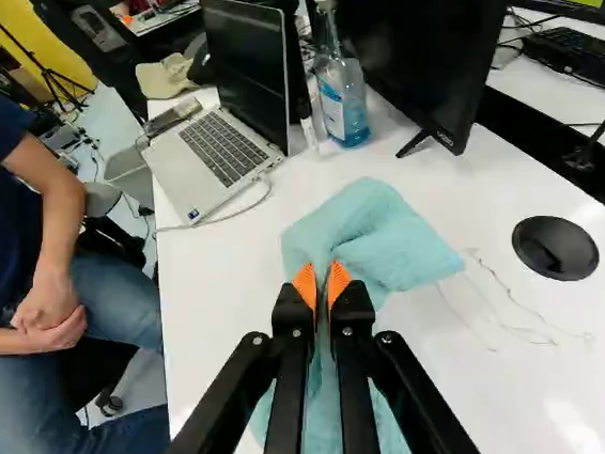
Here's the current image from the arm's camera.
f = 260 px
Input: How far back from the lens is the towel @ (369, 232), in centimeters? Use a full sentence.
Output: Relative to the camera, the towel @ (369, 232) sits at a depth of 21.3 centimeters.
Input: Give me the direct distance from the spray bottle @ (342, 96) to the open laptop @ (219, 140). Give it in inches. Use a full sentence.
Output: The open laptop @ (219, 140) lies at a distance from the spray bottle @ (342, 96) of about 11.9 inches.
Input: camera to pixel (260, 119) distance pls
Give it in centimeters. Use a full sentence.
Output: Pixel (260, 119) appears at a camera distance of 52.8 centimeters.
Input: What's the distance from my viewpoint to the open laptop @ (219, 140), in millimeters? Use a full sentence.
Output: From where the picture was taken, the open laptop @ (219, 140) is about 577 millimeters away.
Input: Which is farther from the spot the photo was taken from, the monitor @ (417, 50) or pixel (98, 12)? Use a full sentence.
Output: Comparing the monitor @ (417, 50) with pixel (98, 12), the object at greater depth is pixel (98, 12).
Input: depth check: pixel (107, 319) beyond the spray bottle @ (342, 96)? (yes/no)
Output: Yes.
